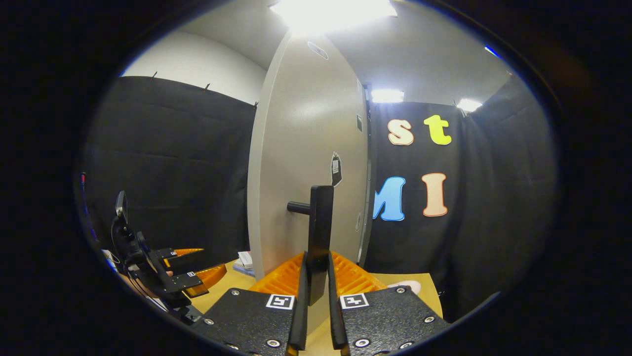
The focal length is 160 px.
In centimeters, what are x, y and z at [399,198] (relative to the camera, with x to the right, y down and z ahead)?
(47.8, 10.8, 82.7)

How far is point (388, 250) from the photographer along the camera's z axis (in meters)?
0.799

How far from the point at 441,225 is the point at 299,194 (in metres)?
0.965

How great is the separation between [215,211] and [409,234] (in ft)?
4.126

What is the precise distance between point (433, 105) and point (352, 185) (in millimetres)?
1131

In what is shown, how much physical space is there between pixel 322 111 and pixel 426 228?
0.932 m

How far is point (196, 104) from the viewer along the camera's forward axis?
2.471ft

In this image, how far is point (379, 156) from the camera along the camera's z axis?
0.908 metres

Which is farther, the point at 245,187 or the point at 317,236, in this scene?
the point at 245,187

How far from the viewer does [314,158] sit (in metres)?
0.160

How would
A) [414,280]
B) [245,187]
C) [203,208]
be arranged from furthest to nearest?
[245,187] → [203,208] → [414,280]

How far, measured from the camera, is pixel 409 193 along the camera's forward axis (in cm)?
80.7

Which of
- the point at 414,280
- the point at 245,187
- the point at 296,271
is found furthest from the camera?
the point at 245,187

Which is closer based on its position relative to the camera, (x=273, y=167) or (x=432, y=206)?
(x=273, y=167)

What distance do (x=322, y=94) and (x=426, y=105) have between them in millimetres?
1125

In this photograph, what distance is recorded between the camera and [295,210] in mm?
121

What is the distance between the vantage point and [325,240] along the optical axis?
0.119 metres

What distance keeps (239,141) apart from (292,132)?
115.3 cm

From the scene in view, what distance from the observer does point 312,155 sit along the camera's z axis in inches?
6.18

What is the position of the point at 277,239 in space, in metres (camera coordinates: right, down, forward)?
(-0.030, 0.050, 0.112)

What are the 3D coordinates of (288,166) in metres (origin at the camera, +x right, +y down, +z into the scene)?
(-0.023, -0.013, 0.126)

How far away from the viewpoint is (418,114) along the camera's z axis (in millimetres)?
833
